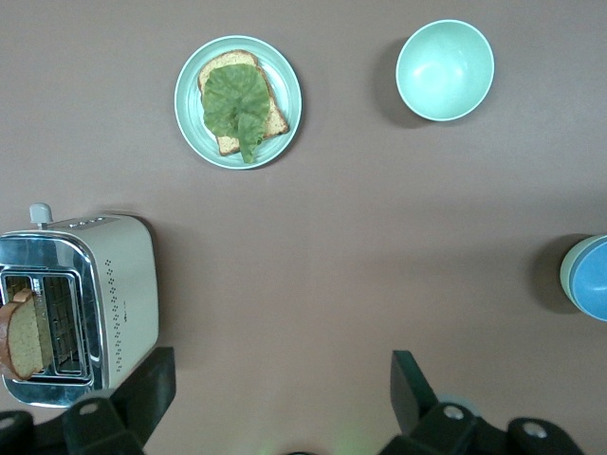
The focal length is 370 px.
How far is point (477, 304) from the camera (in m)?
0.624
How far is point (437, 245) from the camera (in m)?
0.610
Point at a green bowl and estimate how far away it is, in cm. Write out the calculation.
Pixel: (566, 275)
Edges: (583, 240), (583, 312)
Size in the image = 312 - 240 = 72 px
Real size: about 11.1 cm
Depth = focal length * real size / size in the image = 370 * 11.1 / 72 = 57.0 cm
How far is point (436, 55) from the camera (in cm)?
54.8
